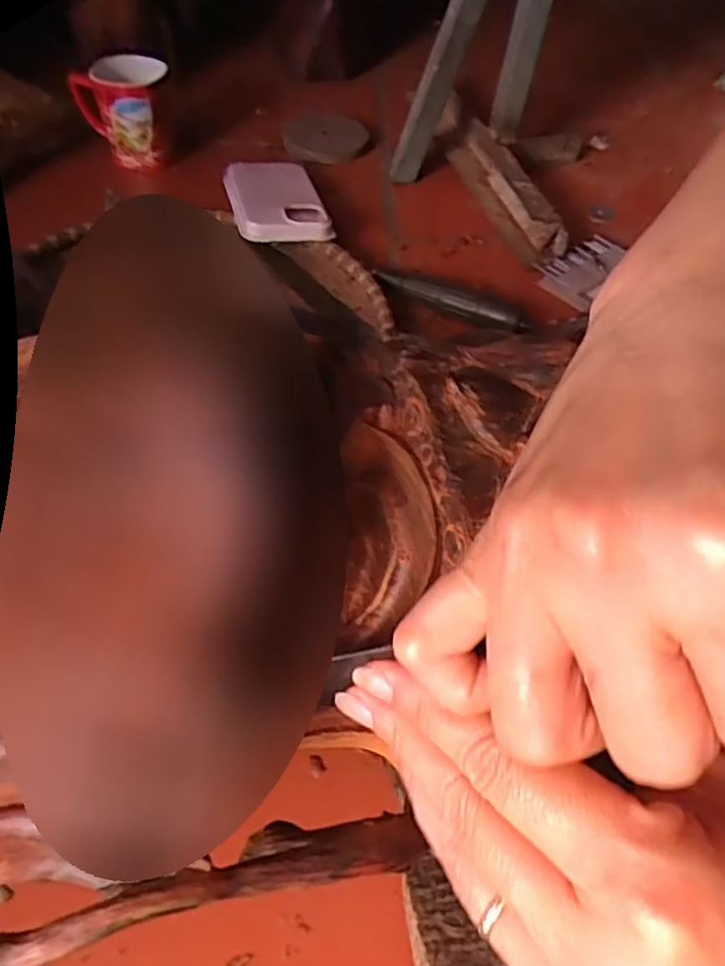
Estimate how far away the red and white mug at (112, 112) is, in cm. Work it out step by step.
Edge pixels: (126, 53), (127, 169)
Actual size ≈ 12.6 cm
Size in pixels = sqrt((127 - 126)^2 + (169 - 53)^2) = 116 px
Focal length ≈ 650 px
Distance from the camera = focal length * actual size / size in pixels = 650 * 12.6 / 116 = 70.6 cm
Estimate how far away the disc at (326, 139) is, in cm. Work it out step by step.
Edge pixels: (282, 137), (369, 140)
Actual size ≈ 10.3 cm
Size in pixels = sqrt((369 - 282)^2 + (140 - 137)^2) = 87 px
Distance from the camera = focal length * actual size / size in pixels = 650 * 10.3 / 87 = 77.0 cm
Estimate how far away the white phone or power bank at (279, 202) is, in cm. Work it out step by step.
Edge pixels: (226, 168), (335, 236)
Actual size ≈ 13.1 cm
Size in pixels = sqrt((335 - 226)^2 + (236 - 168)^2) = 128 px
Distance from the camera = focal length * actual size / size in pixels = 650 * 13.1 / 128 = 66.5 cm
